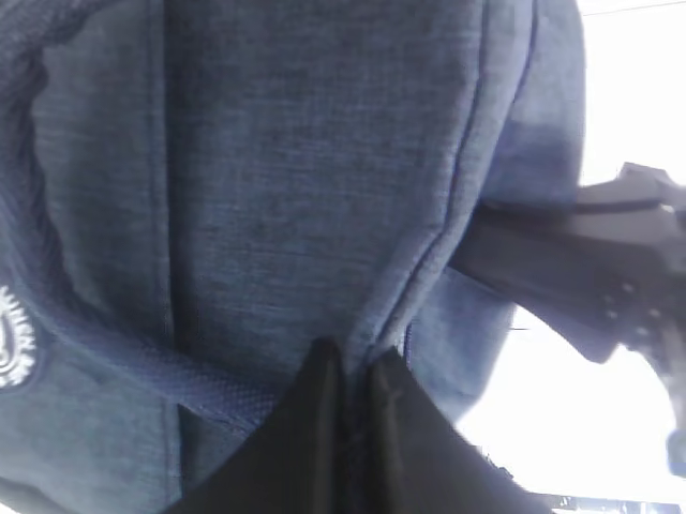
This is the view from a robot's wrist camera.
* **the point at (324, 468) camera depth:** 70 millimeters
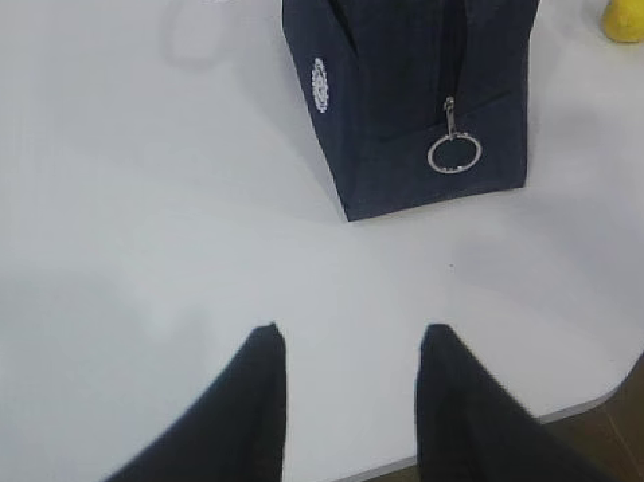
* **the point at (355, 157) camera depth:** 359 millimeters
